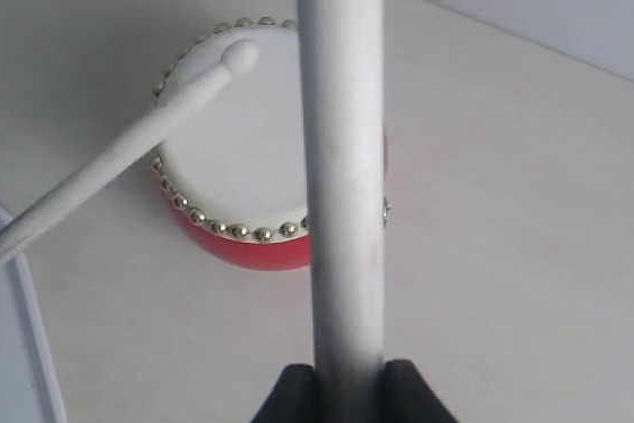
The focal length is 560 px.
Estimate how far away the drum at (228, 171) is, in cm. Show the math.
Physical size ~ 12.6 cm
Edges: (220, 23), (234, 262)
Apparent size = sqrt((234 - 220)**2 + (262 - 23)**2) = 239 px
Distance = focal length * physical size / apparent size = 560 * 12.6 / 239 = 29.5 cm
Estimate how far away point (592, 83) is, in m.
0.403
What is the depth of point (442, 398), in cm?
36.5
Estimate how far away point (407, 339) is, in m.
0.371
